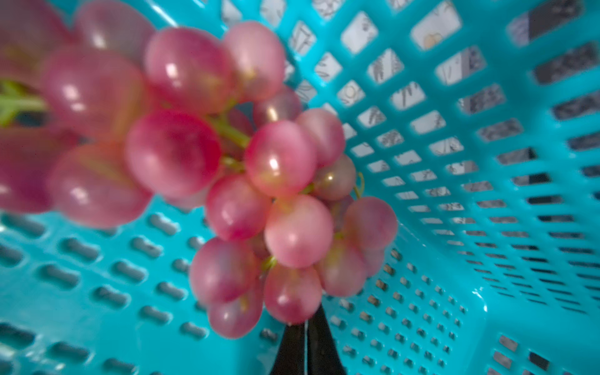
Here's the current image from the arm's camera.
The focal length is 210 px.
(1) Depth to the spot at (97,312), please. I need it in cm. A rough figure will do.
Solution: 8
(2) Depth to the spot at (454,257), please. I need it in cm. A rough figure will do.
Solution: 14
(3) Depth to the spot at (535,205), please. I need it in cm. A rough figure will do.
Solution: 8
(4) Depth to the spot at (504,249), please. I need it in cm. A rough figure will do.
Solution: 11
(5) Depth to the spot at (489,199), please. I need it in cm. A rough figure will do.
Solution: 9
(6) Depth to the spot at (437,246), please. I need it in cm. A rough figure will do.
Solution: 14
